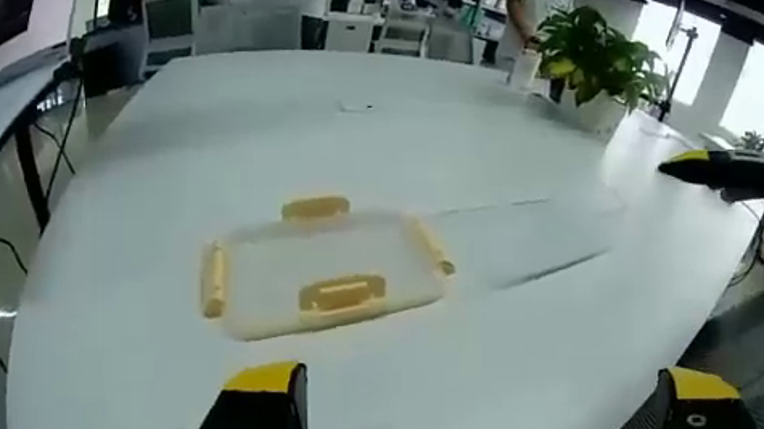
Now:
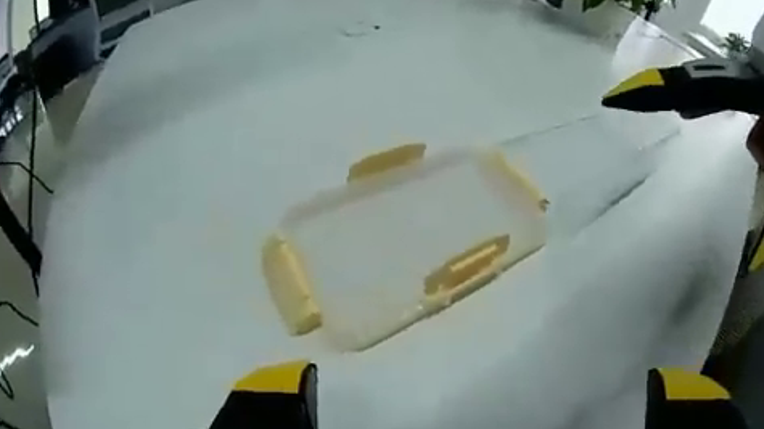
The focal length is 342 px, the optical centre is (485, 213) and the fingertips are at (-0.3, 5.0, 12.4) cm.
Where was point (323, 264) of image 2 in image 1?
[243, 274]
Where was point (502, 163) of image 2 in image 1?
[417, 226]
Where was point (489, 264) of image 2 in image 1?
[365, 300]
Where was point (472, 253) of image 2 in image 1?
[340, 282]
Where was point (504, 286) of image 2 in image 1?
[383, 324]
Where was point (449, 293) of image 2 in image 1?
[323, 314]
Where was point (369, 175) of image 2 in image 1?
[300, 218]
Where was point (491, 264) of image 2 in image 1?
[367, 300]
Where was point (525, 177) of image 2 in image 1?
[432, 240]
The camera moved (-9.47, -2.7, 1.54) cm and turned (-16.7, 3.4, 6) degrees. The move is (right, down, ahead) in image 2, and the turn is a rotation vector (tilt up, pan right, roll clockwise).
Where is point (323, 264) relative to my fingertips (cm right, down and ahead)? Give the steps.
Match in image 1: (243, 274)
Lens distortion: too large to triangulate
Estimated depth: about 19.6 cm
Right of the camera: about -10.2 cm
Down from the camera: about 3.2 cm
From the fingertips = (right, down, depth) - fingertips = (-10.2, 3.2, 19.6) - (-0.3, 5.0, 12.4) = (-9.9, -1.8, 7.2) cm
Between the fingers? no
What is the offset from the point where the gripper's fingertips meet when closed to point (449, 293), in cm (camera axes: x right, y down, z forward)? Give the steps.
Match in image 1: (323, 314)
Lens distortion: too large to triangulate
Estimated depth: about 19.2 cm
Right of the camera = (x - centre x) * depth / focal length = (449 - 485) * 19.2 / 342 = -2.0 cm
Down from the camera = (y - centre y) * depth / focal length = (293 - 213) * 19.2 / 342 = 4.5 cm
From the fingertips = (right, down, depth) - fingertips = (-2.0, 4.5, 19.2) - (-0.3, 5.0, 12.4) = (-1.7, -0.5, 6.8) cm
Between the fingers? no
